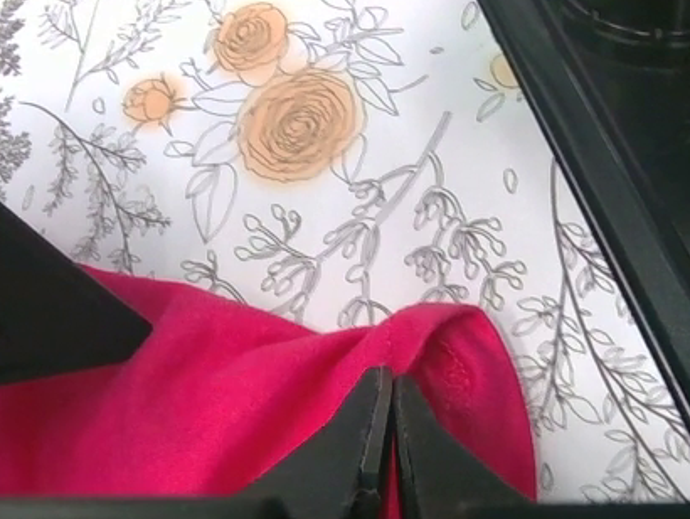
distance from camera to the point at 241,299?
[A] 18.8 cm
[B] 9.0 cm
A
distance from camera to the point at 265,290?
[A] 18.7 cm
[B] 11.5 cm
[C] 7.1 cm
A
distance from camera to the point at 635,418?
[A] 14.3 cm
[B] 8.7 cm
A
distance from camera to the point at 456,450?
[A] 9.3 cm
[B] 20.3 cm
A
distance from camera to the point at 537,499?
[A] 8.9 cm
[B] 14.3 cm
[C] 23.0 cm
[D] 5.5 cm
B
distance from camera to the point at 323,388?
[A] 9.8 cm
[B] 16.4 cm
B
